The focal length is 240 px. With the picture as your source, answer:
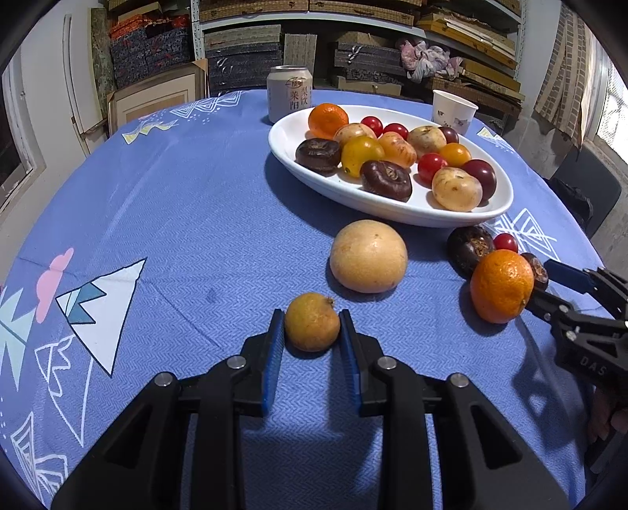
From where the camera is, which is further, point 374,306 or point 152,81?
point 152,81

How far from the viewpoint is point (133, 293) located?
0.441 ft

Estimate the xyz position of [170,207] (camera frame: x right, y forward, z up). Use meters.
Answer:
(-0.127, 0.191, 0.047)

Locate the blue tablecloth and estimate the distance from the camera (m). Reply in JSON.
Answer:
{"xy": [177, 204], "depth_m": 0.193}

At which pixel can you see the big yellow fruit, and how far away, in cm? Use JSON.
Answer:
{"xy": [368, 256], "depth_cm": 12.1}

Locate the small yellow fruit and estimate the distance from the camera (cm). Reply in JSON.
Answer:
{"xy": [312, 323], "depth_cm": 10.7}

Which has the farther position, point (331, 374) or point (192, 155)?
point (192, 155)

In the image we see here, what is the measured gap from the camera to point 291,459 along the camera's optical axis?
82mm

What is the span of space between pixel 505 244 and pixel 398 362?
5.86 inches

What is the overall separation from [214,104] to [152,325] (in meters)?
0.458

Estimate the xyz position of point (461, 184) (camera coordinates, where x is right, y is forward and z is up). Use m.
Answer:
(0.116, 0.153, 0.057)

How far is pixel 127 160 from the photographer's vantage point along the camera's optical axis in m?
0.263

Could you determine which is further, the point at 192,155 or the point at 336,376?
the point at 192,155

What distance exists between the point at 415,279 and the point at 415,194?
8.6cm

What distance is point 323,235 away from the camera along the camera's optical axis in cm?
17.0

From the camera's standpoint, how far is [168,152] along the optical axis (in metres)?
0.267

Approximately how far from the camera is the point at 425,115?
0.397 metres

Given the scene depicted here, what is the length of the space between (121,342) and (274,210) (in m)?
0.150

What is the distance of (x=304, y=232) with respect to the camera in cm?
17.2

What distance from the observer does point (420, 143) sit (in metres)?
0.218
